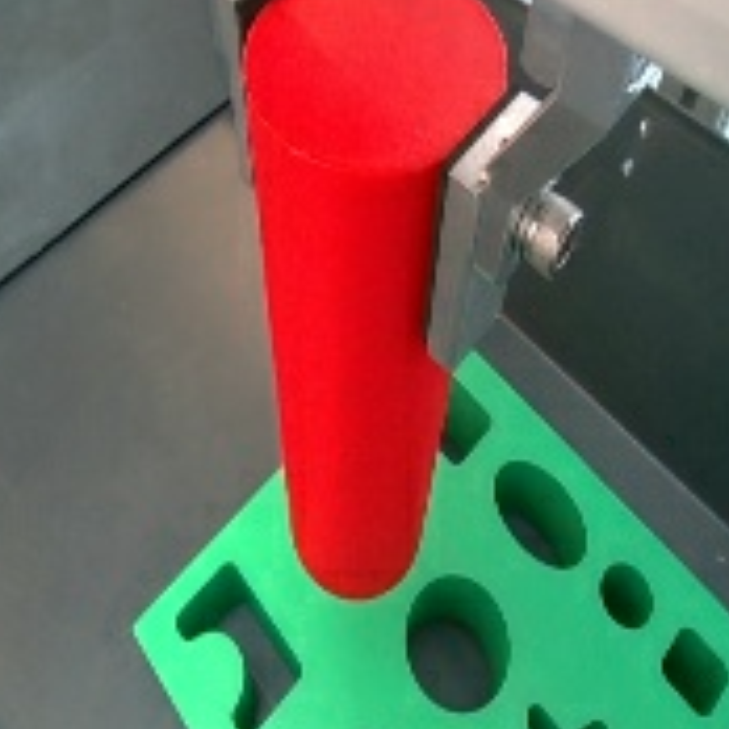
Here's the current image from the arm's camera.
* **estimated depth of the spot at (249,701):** 33.7 centimetres
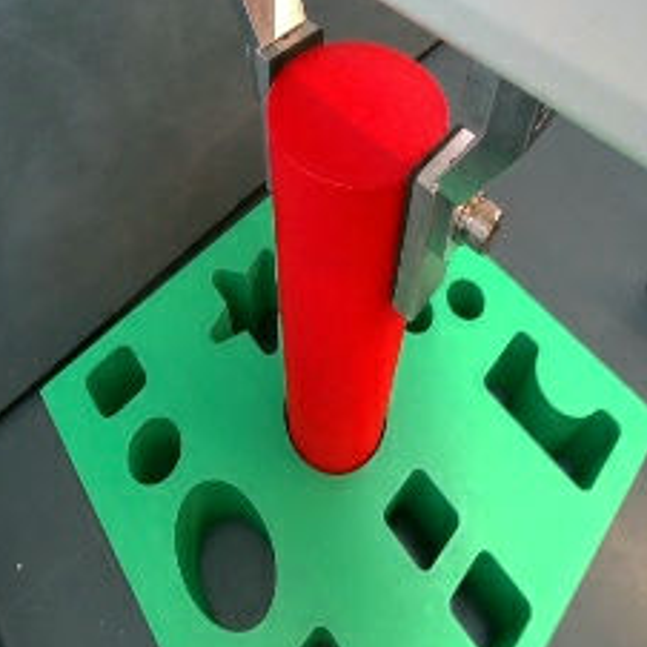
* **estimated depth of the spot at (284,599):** 19.2 centimetres
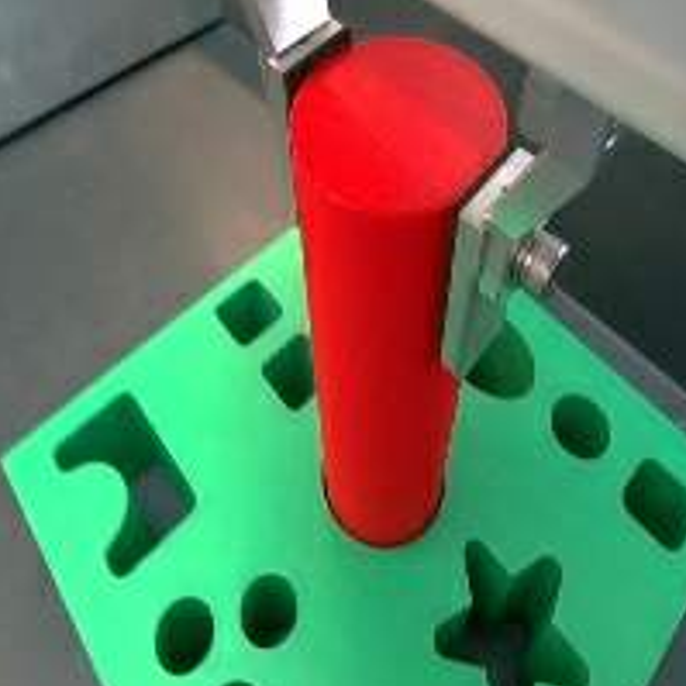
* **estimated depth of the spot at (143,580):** 20.6 centimetres
